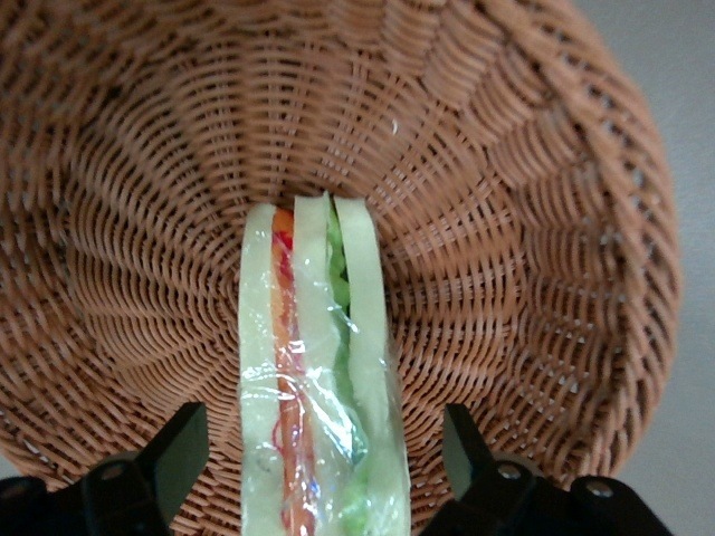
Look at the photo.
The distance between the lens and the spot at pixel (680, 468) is 22.5 centimeters.
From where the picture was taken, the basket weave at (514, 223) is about 17.3 centimeters away.
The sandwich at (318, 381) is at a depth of 13.5 centimeters.
